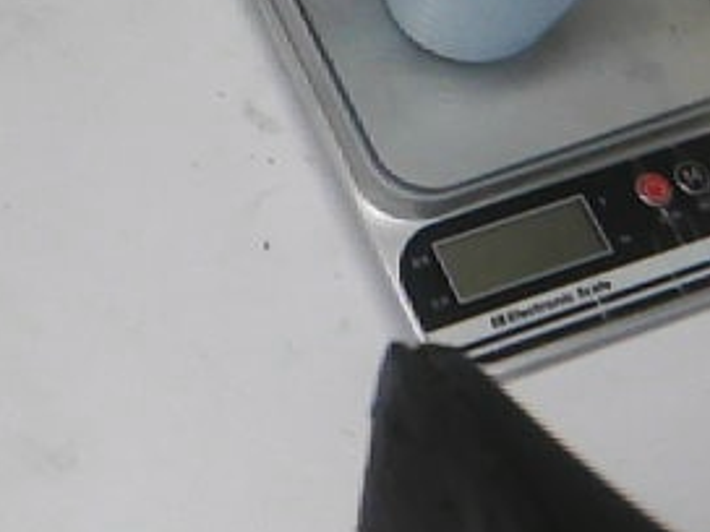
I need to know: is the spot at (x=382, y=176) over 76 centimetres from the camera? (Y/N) N.
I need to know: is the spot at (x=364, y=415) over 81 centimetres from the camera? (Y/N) N.
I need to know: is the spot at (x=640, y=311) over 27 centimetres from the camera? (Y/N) Y.
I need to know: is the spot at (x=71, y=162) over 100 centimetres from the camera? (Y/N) N.
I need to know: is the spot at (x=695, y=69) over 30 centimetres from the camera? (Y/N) Y.
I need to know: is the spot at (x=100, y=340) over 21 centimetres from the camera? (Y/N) Y.
